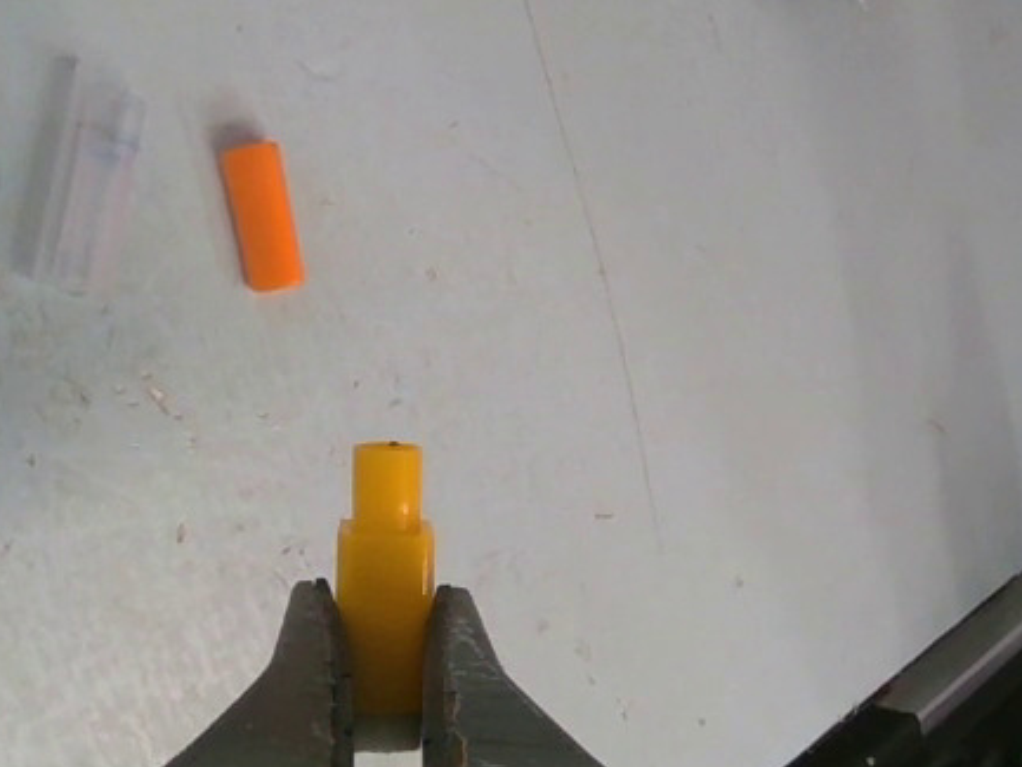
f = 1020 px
**Question:** Which is farther from the spot the photo was taken from, the orange-ended pen near (253, 164) or the yellow cap near (385, 534)?
(A) the yellow cap
(B) the orange-ended pen
**Answer:** (B) the orange-ended pen

